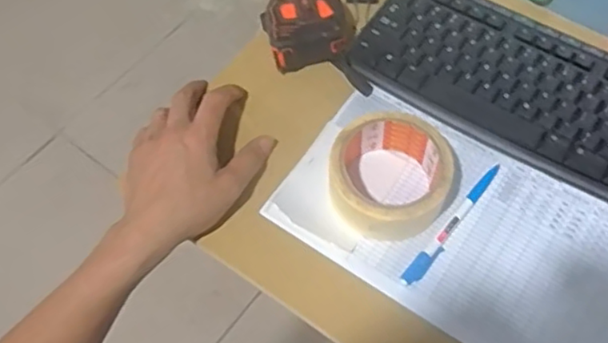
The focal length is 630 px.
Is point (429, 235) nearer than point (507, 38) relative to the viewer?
Yes

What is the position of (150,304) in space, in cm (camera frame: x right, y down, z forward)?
(-38.8, 33.4, 157.8)

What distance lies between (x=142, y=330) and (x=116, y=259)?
1160 mm

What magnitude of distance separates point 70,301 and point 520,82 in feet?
1.39

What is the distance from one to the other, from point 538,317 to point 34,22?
242.3 centimetres

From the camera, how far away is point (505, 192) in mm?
538

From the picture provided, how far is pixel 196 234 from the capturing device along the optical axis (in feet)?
1.68

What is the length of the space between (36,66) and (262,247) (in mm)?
1493

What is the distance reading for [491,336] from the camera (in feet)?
1.58

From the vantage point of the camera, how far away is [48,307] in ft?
1.54

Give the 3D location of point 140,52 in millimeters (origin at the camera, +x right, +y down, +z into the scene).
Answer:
(-562, -408, 2151)

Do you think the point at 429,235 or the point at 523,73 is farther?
the point at 523,73

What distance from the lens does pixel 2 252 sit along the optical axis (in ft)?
6.18

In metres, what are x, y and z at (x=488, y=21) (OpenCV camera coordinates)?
(0.178, -0.145, 0.605)

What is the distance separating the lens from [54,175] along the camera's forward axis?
6.493 ft

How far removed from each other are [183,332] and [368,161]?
116.2 cm

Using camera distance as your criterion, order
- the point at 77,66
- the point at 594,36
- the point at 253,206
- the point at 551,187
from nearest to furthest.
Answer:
the point at 551,187 → the point at 594,36 → the point at 253,206 → the point at 77,66

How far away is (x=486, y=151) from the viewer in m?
0.55

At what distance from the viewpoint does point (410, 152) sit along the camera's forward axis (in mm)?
559

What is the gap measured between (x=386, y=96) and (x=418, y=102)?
0.03 meters

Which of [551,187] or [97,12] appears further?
[97,12]

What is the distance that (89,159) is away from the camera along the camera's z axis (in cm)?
200.4

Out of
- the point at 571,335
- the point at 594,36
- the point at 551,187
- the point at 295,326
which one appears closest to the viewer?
the point at 571,335
